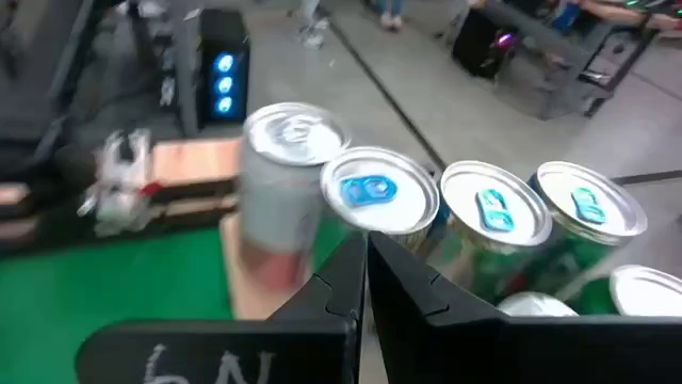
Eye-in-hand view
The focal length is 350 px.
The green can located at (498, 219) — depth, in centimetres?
16.9
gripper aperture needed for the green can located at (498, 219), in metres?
0.053
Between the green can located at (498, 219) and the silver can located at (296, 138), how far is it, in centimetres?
11.6
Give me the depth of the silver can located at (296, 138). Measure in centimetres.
20.1
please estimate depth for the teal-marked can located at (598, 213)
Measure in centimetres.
18.3
